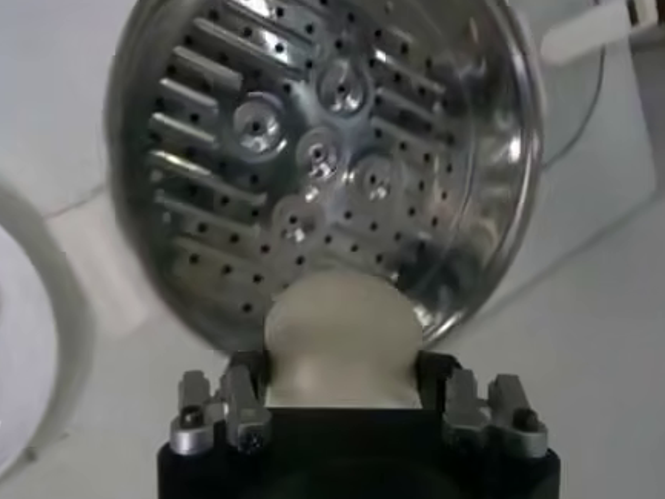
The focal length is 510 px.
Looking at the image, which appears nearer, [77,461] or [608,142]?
[77,461]

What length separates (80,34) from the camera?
436mm

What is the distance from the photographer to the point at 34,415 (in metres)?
0.45

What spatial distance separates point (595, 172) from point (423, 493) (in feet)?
2.26

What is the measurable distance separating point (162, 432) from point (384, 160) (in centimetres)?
35.0

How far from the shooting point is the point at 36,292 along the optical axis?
432 millimetres

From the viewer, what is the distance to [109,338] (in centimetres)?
47.9

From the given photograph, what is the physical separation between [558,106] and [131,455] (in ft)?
2.12

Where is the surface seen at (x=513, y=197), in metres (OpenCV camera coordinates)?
(0.134, -0.039, 0.381)

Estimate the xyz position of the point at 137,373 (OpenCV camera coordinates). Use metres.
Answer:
(-0.192, 0.122, 0.493)

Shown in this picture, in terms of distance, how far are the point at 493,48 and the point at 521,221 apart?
128 millimetres

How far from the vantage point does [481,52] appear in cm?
38.4

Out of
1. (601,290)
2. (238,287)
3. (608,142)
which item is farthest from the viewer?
(608,142)

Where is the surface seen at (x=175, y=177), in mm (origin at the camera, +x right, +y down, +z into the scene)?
(-106, -49, 341)

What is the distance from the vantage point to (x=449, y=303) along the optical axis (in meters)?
0.38

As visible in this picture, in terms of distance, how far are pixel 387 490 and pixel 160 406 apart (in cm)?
43.1

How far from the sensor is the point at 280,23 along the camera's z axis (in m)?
0.35

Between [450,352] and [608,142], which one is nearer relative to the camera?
[450,352]

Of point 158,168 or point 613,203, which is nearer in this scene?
point 158,168

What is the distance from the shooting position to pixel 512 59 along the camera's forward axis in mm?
364

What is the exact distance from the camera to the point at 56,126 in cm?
43.8

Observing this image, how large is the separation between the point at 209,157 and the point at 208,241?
2.32 inches

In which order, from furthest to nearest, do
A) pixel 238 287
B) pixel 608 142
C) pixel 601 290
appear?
pixel 608 142, pixel 601 290, pixel 238 287
